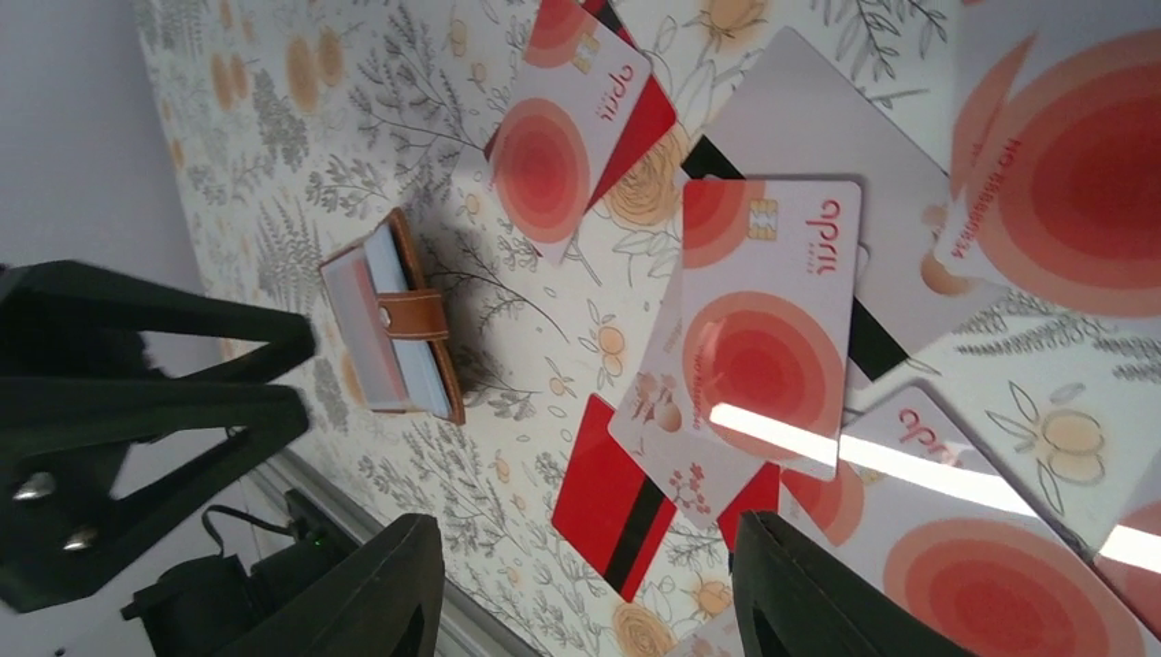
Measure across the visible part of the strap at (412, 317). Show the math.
Physical size ~ 2.1 cm
Opposite edges: (409, 290), (415, 338)
Apparent size = sqrt((415 - 409)**2 + (338 - 290)**2) = 48 px
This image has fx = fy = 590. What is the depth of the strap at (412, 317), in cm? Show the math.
Distance = focal length * physical size / apparent size = 590 * 2.1 / 48 = 25.8 cm
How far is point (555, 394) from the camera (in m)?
0.258
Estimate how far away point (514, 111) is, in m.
0.227
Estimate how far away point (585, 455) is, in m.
0.254
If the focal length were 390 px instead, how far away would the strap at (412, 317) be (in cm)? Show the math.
Distance = focal length * physical size / apparent size = 390 * 2.1 / 48 = 17.1 cm
